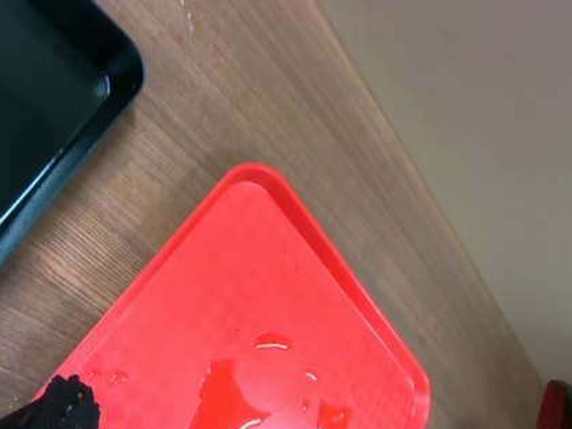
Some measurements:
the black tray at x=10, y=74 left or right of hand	Left.
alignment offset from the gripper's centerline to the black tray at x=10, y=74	Left 18 cm, then up 5 cm.
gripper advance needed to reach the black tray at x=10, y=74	21 cm.
